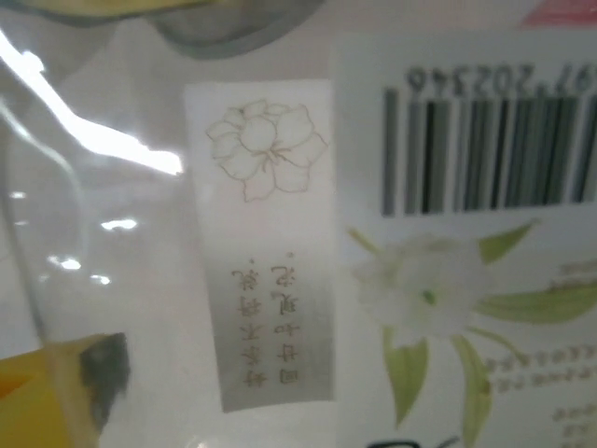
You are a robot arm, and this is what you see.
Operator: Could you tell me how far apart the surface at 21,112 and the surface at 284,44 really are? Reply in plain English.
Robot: Straight-line distance, the surface at 21,112 to the surface at 284,44: 14.1 inches.
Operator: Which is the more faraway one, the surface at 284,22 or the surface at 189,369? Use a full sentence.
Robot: Of the surface at 284,22 and the surface at 189,369, the one farther from the camera is the surface at 284,22.
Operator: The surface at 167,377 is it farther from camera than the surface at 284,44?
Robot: no
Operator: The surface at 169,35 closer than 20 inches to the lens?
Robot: yes
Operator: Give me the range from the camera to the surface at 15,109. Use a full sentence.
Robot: From where the picture was taken, the surface at 15,109 is about 18.5 inches away.
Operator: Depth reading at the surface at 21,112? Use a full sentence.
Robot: The surface at 21,112 appears at a camera distance of 18.2 inches.
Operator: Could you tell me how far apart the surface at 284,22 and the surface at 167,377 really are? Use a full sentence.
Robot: Between the surface at 284,22 and the surface at 167,377, the distance is 12.7 inches.
